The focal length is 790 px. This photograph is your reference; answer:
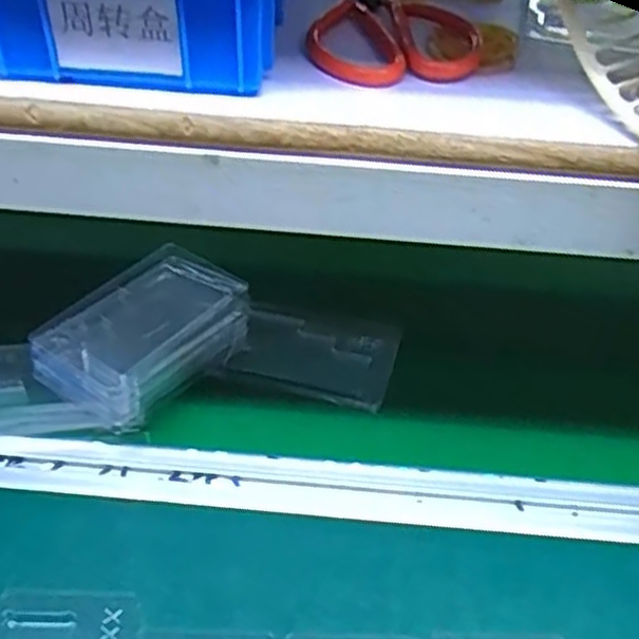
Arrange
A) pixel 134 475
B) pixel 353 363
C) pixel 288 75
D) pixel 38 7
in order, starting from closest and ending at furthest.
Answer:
pixel 38 7 → pixel 288 75 → pixel 134 475 → pixel 353 363

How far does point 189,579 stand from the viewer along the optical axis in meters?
0.42

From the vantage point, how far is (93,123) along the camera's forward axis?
0.35m

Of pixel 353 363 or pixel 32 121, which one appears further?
pixel 353 363

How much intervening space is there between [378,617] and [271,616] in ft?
0.19

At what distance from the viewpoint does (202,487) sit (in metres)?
0.49

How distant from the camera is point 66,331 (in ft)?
1.63

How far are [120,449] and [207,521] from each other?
82mm

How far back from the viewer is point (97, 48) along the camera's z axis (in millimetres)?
352

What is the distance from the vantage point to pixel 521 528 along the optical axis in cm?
47.7

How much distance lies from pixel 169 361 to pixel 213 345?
0.118 feet

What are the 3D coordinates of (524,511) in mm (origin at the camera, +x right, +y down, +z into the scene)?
(127, 120, 482)

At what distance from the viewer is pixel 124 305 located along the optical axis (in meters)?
0.53

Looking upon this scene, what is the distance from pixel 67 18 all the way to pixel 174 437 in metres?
0.28

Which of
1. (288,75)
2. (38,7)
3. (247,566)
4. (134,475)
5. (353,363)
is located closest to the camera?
(38,7)

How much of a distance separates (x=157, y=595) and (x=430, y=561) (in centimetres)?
15.6

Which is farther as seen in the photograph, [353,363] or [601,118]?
[353,363]

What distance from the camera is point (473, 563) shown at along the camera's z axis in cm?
44.8

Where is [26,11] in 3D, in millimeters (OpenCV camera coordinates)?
(-120, -124, 339)

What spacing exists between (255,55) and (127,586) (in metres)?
0.28

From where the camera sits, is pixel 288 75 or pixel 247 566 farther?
pixel 247 566

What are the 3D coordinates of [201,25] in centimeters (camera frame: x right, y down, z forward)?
(-4.9, -11.9, 33.9)

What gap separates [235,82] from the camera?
14.01 inches
